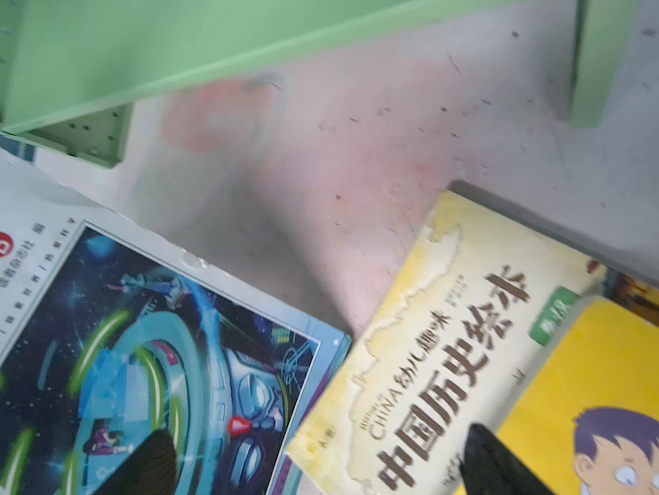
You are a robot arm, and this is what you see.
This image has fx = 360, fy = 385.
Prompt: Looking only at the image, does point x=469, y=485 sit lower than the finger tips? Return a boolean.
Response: True.

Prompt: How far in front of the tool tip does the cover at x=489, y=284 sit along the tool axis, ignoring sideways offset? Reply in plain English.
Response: Measured along the approach axis, the fingertips are short of the cover at x=489, y=284 by 11.7 cm.

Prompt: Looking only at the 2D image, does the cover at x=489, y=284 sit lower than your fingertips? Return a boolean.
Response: False.

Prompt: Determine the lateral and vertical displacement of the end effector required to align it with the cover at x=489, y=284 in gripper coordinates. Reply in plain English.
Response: In the gripper's own frame, pointing the fingers straight at the cover at x=489, y=284 calls for a shift of 10.8 cm right and 3.1 cm down.

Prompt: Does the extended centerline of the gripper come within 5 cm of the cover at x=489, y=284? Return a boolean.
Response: False

